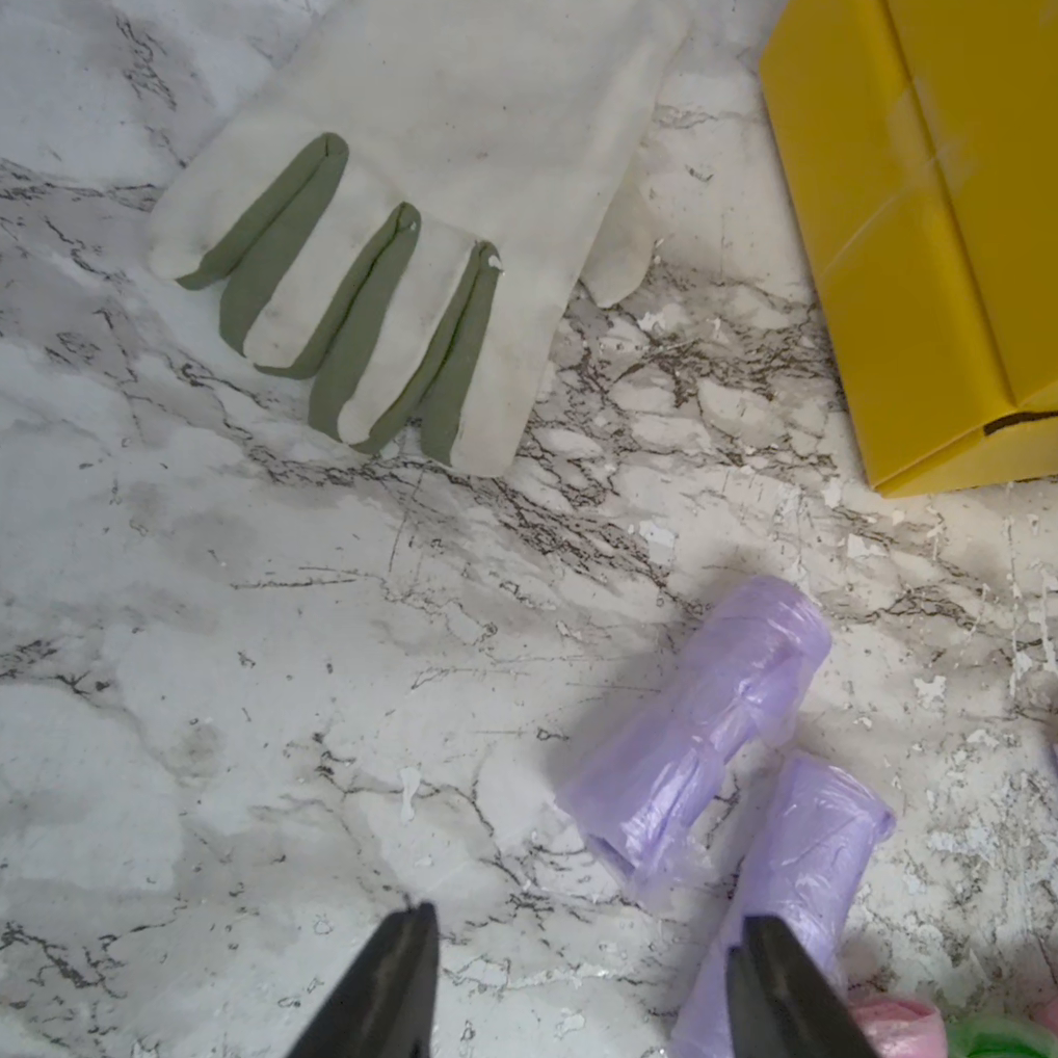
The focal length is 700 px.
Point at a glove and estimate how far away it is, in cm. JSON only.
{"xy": [395, 197], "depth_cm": 26.3}
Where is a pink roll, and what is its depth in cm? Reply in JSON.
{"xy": [901, 1024], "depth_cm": 21.6}
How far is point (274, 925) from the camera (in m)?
0.21
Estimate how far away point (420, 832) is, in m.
0.22
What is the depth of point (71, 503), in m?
0.22
